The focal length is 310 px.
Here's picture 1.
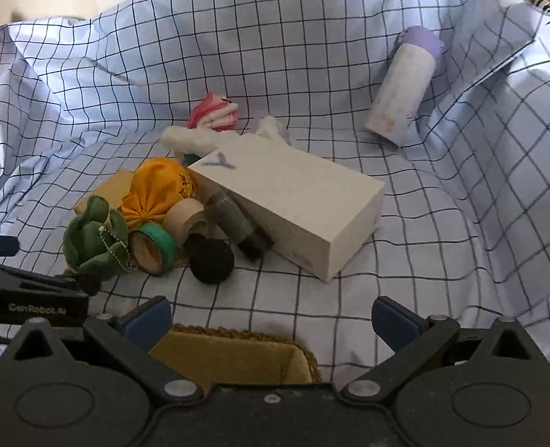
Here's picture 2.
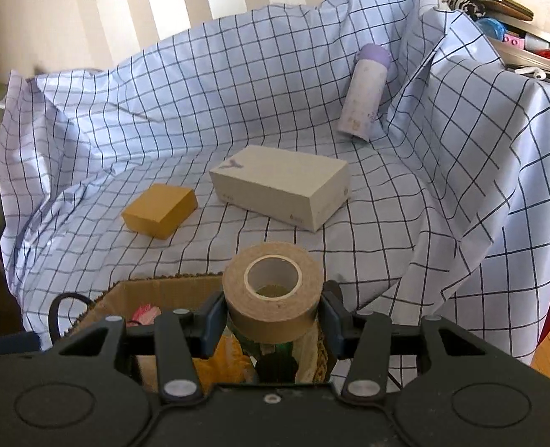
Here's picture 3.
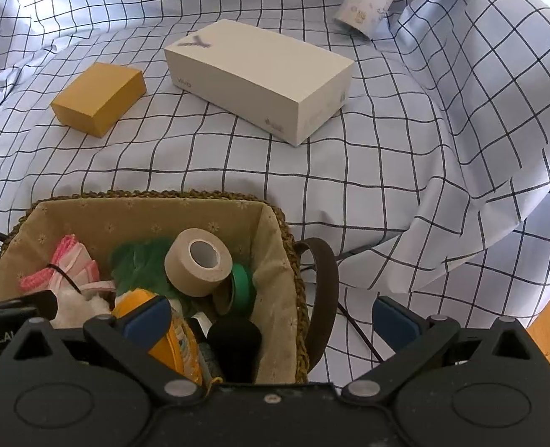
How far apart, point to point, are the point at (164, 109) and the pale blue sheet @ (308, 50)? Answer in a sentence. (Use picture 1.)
My estimate is 0.265 m.
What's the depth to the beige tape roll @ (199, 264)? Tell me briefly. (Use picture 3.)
Looks like 0.231 m.
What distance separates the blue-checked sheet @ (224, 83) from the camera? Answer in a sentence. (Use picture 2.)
The camera is 0.586 m from the blue-checked sheet @ (224, 83).
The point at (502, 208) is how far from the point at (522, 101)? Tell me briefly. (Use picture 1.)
About 0.109 m apart.
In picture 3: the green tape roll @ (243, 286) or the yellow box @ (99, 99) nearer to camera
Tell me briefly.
Going with the green tape roll.
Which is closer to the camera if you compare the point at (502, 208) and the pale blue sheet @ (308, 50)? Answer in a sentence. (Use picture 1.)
The nearer one is the point at (502, 208).
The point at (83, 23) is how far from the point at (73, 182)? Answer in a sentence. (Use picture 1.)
I'd say 0.316 m.
